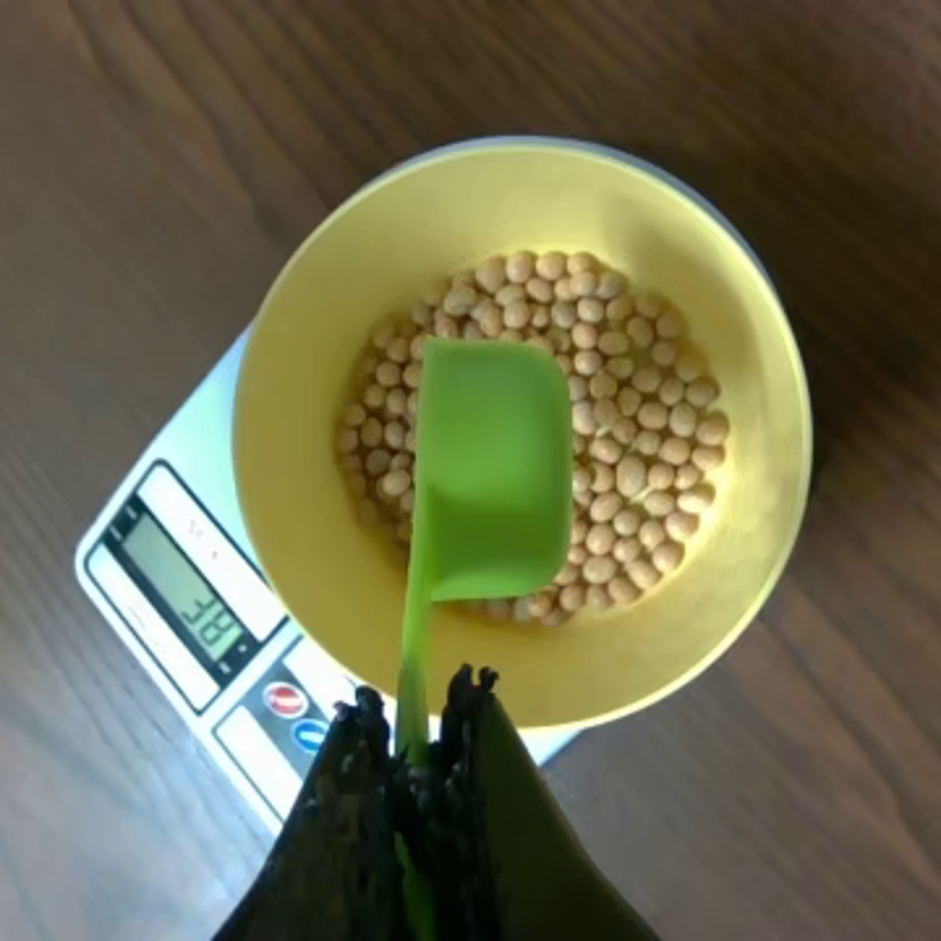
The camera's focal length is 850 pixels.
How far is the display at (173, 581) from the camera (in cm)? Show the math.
Real span ≈ 5.1 cm
Edges: (132, 530), (228, 648)
Span in pixels = √((228 − 132)² + (648 − 530)²) = 152 px
Depth = focal length × real span ÷ span in pixels = 850 × 5.1 ÷ 152 = 28.5 cm
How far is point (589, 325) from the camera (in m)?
0.200
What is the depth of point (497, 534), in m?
0.124
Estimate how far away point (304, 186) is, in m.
0.275
